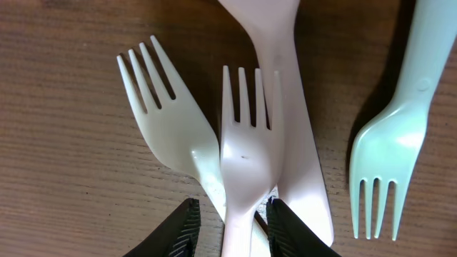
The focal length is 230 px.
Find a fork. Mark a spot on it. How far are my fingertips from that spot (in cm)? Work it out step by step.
Where the fingertips would meet: at (227, 210), depth ≈ 9.5 cm
Fork: at (253, 145), depth ≈ 8.7 cm
Ahead = object depth − fingertip depth = 8.7 − 9.5 = -0.8 cm
Right of the fingertips ≈ 1.0 cm
Down from the fingertips ≈ -2.7 cm
Total distance = √(ahead² + right² + down²) = √((-0.8)² + 1.0² + (-2.7)²) = 3.0 cm
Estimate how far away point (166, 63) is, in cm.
8.7
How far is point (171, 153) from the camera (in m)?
0.102
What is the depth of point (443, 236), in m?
0.112
